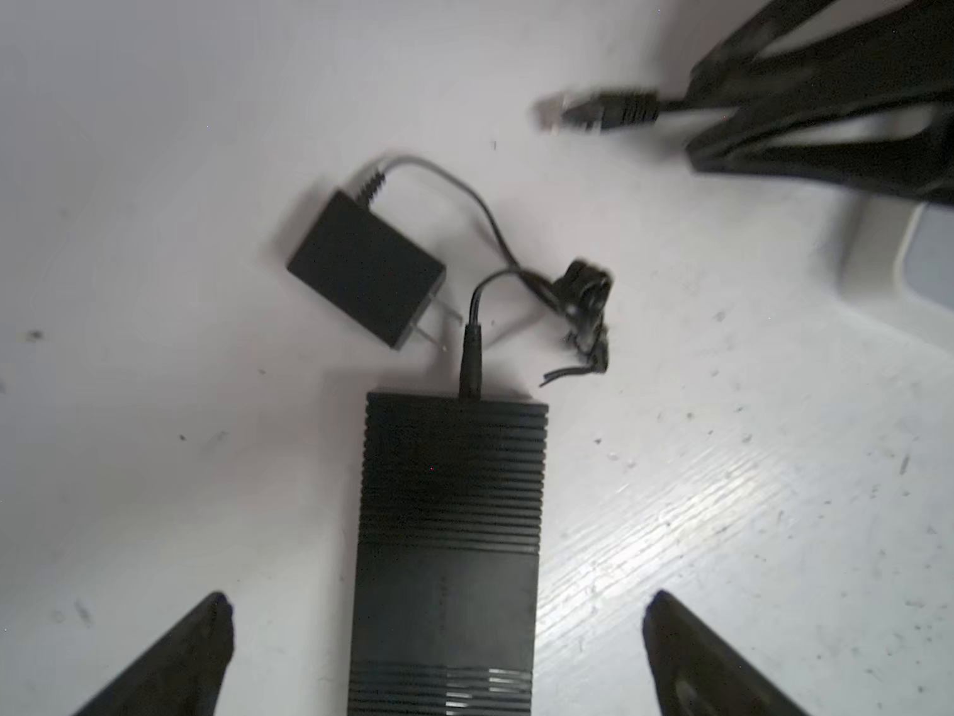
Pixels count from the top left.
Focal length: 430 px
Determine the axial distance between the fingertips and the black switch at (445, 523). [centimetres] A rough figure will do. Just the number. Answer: 5
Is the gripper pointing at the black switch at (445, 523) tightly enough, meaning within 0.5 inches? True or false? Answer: false
